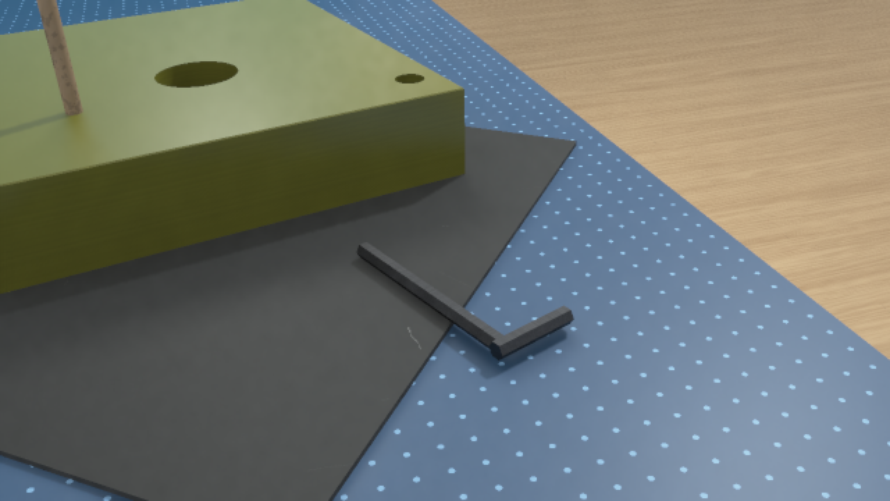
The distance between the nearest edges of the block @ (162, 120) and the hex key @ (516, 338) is 3.9 centimetres.
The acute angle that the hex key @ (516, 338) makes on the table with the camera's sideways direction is 52 degrees.
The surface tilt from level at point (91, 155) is 0 degrees.
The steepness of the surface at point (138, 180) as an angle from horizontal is 90 degrees.
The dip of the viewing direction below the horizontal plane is 30 degrees.
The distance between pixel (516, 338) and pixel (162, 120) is 15.8 centimetres.
